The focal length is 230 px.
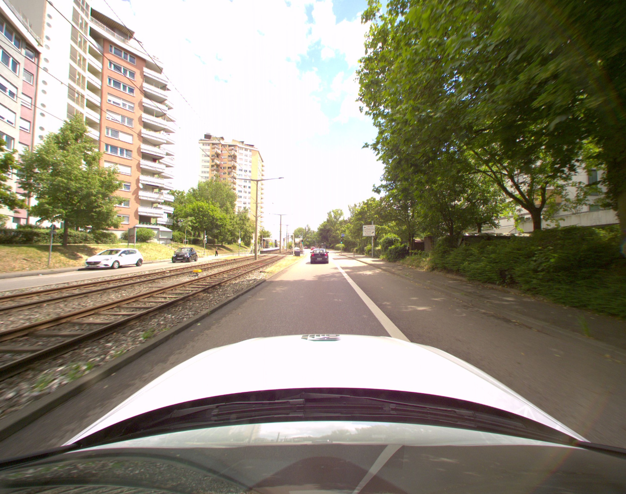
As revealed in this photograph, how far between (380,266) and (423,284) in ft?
23.7

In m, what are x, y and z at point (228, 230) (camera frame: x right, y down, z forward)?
(-19.93, -3.29, 52.61)

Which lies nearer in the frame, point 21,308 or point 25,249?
point 21,308

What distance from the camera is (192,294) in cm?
754

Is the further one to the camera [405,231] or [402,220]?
[402,220]

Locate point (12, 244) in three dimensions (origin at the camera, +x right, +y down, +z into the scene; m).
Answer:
(-24.97, -0.10, 19.18)

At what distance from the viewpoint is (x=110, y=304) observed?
6176 millimetres

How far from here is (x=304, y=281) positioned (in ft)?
33.9

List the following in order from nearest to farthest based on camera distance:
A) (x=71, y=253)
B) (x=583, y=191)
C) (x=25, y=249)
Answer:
(x=583, y=191) → (x=25, y=249) → (x=71, y=253)

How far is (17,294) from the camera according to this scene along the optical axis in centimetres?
757

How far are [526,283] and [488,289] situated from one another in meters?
0.94

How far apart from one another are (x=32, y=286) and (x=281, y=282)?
32.2 feet

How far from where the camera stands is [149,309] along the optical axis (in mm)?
6088

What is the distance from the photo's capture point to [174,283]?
10.6 meters

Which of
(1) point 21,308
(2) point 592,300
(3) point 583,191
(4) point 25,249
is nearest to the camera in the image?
(2) point 592,300

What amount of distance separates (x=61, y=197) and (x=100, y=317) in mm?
19108

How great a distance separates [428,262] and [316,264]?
1000cm

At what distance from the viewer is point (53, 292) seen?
8043 mm

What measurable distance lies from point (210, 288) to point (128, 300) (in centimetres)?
255

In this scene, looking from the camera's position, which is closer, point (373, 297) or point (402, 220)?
point (373, 297)

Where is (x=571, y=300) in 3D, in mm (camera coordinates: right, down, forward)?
(5921, 1262, 5466)

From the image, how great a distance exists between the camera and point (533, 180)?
12.9m

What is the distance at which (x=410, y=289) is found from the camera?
827 centimetres
